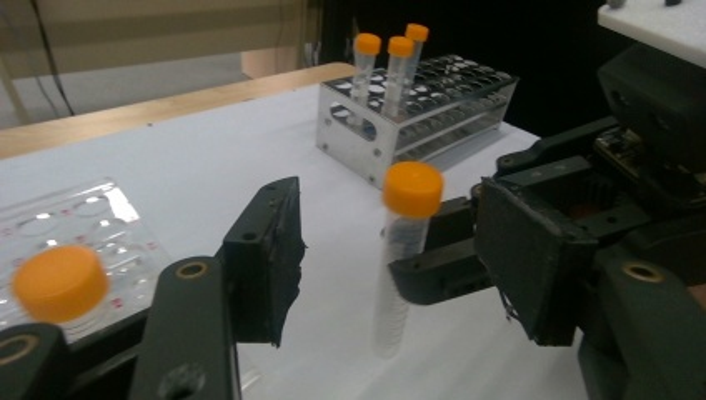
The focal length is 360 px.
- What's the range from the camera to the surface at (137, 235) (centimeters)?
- ~18.4 cm.
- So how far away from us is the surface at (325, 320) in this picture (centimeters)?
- ~23.7 cm.
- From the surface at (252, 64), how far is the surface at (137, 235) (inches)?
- ~88.6 in.
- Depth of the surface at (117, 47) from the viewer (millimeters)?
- ~1314 mm.
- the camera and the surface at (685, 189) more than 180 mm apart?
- No.
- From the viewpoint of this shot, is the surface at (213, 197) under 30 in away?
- Yes.
